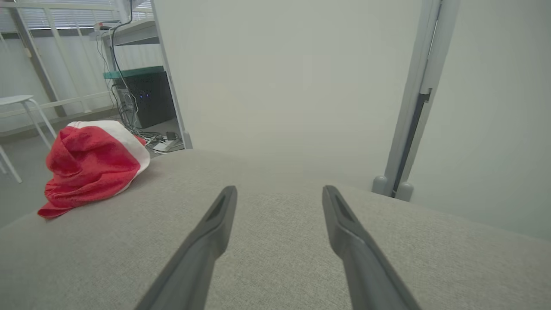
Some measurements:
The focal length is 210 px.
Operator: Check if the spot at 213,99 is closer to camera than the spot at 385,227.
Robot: no
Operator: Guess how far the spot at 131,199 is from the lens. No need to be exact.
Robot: 379 millimetres
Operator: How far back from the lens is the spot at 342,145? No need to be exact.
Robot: 694 millimetres
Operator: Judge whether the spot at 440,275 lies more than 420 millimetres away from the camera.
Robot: no
